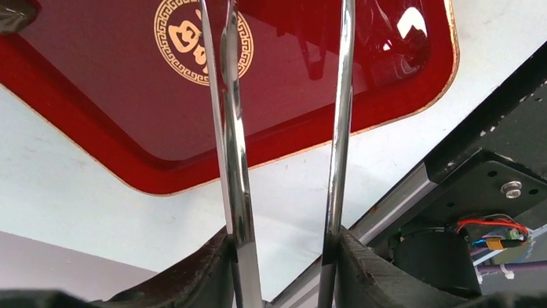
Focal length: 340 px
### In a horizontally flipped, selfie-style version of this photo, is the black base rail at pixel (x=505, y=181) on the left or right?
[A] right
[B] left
B

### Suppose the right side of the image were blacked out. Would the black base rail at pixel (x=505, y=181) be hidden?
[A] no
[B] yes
B

